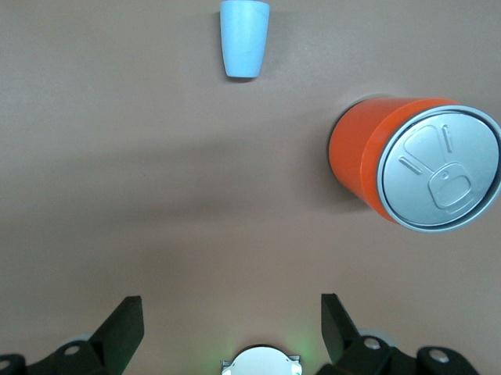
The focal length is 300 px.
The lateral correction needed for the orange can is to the right.
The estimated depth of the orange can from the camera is 37.3 cm.
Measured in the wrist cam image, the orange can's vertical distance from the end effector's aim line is 7.3 cm up.
